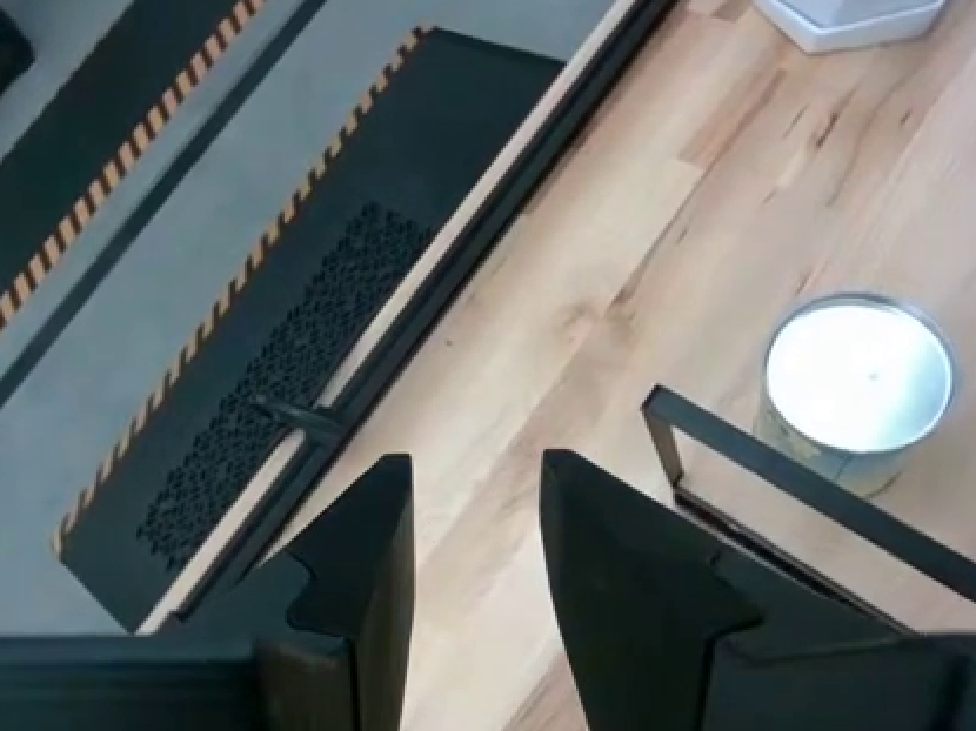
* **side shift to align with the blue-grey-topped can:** Right by 17.0 cm
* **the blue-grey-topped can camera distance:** 30.1 cm
